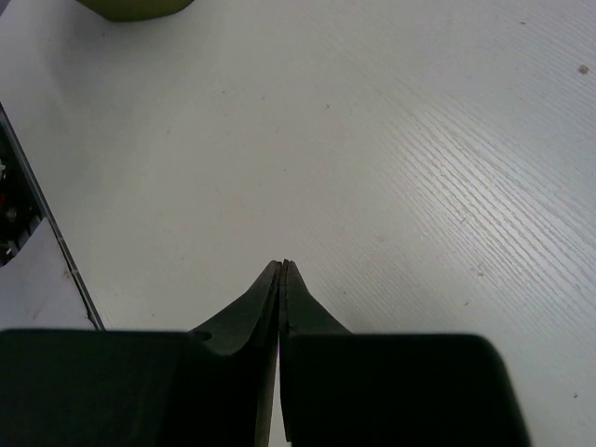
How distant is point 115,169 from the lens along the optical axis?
0.44 m

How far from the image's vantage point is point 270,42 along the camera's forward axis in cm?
36.2

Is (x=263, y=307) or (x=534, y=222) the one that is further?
(x=534, y=222)

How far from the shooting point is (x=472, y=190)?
0.27 meters

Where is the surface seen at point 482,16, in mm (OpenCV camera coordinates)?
(143, -165, 279)

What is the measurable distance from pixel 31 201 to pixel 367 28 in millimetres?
482

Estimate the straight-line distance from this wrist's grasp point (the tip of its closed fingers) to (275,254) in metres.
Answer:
0.18

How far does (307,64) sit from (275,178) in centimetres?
11.1

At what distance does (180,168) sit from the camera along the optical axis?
0.39 meters

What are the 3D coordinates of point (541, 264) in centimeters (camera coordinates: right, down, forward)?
(16.5, 2.4, 24.4)

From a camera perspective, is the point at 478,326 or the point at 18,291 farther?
the point at 18,291

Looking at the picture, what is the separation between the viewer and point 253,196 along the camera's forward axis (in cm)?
34.8

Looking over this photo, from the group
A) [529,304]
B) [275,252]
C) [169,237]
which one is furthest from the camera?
[169,237]

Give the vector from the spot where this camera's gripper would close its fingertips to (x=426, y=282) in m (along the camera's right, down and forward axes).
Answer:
(0.103, 0.024, 0.125)

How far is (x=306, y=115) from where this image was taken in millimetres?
335

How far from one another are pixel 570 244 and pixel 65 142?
22.23 inches

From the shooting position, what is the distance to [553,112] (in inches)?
9.92

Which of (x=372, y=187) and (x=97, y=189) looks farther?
(x=97, y=189)

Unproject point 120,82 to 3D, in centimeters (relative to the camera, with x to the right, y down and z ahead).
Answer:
(-22.2, -18.3, 45.2)

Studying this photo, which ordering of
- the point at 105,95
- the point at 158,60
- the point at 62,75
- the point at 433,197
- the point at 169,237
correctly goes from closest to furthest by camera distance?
the point at 433,197 → the point at 169,237 → the point at 158,60 → the point at 105,95 → the point at 62,75

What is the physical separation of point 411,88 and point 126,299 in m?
0.36

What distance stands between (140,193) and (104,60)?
20.1cm

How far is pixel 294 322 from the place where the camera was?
0.09 meters

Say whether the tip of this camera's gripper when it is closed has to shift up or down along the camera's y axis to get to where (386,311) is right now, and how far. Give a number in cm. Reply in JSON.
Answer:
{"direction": "down", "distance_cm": 4.8}

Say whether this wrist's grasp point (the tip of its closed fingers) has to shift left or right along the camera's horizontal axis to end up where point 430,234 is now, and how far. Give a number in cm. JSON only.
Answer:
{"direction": "right", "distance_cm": 10.7}

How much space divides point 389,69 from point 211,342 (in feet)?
0.98

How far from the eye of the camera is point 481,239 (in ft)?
0.86
